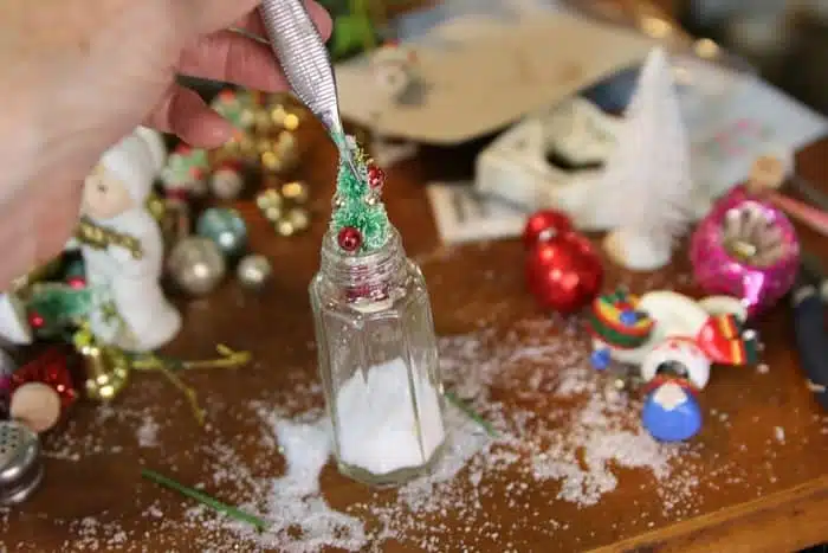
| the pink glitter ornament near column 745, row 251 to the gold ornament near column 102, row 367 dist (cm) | 24.6 |
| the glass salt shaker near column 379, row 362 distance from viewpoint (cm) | 51.5 |
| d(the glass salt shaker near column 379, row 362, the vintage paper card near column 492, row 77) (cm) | 21.7 |
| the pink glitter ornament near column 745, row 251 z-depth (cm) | 56.8 |
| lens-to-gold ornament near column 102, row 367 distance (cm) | 56.6 |
